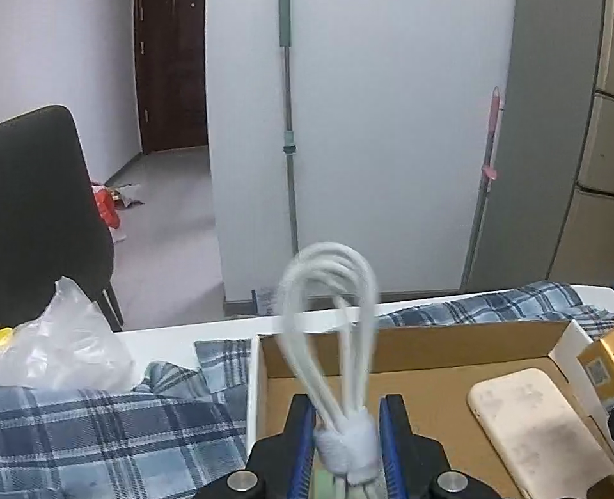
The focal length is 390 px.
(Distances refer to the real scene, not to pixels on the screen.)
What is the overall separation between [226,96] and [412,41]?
0.58 meters

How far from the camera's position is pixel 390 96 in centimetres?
113.9

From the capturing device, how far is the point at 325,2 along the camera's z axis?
1.00 metres

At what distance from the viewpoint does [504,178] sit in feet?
3.87

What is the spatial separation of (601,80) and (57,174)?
121.8 centimetres

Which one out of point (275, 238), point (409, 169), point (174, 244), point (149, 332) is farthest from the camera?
point (174, 244)

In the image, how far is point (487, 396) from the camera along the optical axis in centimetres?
22.3

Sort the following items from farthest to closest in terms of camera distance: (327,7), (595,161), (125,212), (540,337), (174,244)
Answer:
(125,212)
(174,244)
(327,7)
(595,161)
(540,337)

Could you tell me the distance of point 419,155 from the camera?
48.32 inches

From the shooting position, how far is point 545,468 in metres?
0.17

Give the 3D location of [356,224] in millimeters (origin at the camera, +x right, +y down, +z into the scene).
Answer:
(168, -87, 1336)

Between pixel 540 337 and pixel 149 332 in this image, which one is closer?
pixel 540 337

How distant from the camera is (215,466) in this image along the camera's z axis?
7.23 inches

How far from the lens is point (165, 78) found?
3378 mm

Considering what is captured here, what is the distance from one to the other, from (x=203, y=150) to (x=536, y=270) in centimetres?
333.1

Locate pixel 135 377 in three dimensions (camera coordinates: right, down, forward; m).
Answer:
(-0.130, 0.090, 0.261)

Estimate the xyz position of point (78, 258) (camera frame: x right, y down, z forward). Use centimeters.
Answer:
(-56.6, 0.3, 85.8)

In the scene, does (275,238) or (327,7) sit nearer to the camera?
(327,7)

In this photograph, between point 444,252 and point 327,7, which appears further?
point 444,252

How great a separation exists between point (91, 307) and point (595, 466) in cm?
37.9

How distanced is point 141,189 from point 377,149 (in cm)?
221.0

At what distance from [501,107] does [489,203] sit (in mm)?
353

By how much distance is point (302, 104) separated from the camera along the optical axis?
1.14 meters
